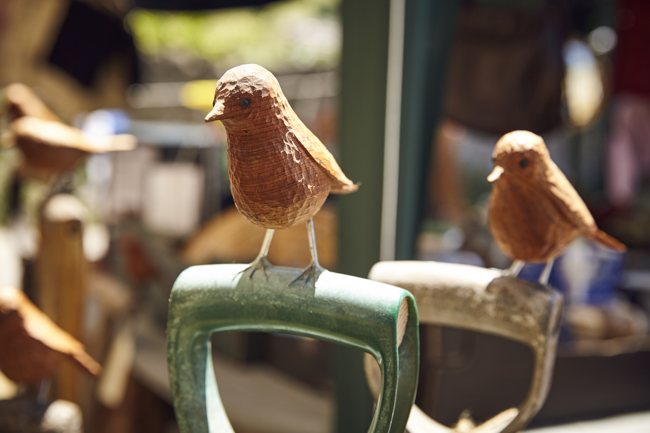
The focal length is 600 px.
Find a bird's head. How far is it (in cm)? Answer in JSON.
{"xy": [243, 93], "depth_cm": 26.6}
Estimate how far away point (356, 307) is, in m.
0.28
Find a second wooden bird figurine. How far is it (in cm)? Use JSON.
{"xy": [273, 158], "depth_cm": 27.7}
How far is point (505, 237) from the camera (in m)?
0.34
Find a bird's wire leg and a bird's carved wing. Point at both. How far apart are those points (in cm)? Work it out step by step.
Bird's wire leg: pixel (314, 257), depth ≈ 30.9 cm
Bird's carved wing: pixel (321, 157), depth ≈ 29.4 cm
Offset across the image ≈ 5.1 cm
Depth offset = 30.9 − 29.4 = 1.5 cm
Distance = √(offset across the image² + depth offset²) = √(5.1² + 1.5²) = 5.3 cm
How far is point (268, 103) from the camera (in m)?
0.27
